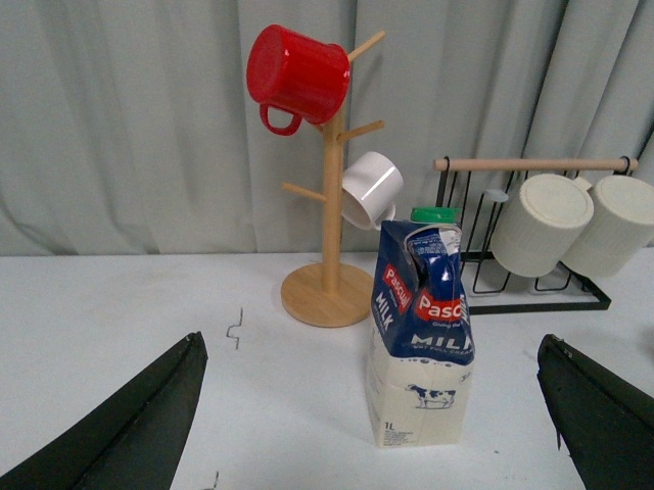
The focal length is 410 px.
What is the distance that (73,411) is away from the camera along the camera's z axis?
375 mm

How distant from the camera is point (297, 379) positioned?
41.2 cm

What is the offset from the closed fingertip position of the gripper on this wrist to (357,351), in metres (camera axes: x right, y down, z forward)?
(0.024, 0.088, 0.343)

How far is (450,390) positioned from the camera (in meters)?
0.301

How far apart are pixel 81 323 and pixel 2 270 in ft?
0.658

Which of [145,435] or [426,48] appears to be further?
[426,48]

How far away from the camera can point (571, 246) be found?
45.8cm

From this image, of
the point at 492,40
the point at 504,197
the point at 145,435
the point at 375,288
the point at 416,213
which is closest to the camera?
the point at 145,435

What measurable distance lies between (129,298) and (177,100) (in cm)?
25.3

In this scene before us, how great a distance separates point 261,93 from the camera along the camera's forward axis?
35.1 centimetres

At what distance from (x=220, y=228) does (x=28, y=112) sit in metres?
0.257

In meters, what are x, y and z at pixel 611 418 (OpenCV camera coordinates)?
(0.054, 0.031, 0.076)

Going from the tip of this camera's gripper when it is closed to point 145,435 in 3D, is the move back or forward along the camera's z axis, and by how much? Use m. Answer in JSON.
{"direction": "back", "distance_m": 0.028}

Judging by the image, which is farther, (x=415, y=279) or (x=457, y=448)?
(x=457, y=448)

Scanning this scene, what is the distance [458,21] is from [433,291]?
33.8 cm

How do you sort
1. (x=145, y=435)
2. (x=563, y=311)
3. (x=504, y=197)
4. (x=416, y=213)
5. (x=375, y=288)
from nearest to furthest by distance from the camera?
1. (x=145, y=435)
2. (x=416, y=213)
3. (x=375, y=288)
4. (x=504, y=197)
5. (x=563, y=311)

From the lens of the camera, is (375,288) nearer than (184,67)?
Yes

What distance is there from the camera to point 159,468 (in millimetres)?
80

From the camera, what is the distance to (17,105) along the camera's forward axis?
1.510ft

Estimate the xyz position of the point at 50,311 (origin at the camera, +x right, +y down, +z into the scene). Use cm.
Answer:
(-33.8, 7.4, 49.5)

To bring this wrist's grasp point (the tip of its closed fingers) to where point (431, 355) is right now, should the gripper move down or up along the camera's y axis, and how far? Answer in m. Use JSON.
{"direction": "down", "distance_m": 0.051}

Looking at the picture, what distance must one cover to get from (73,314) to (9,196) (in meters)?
0.195

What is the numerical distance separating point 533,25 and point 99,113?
0.502 meters

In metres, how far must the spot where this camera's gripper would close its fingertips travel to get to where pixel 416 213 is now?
0.202

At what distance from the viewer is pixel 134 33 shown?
16.54 inches

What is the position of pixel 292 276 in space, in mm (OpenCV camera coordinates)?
(-45, 33, 539)

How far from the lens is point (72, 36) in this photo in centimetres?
43.1
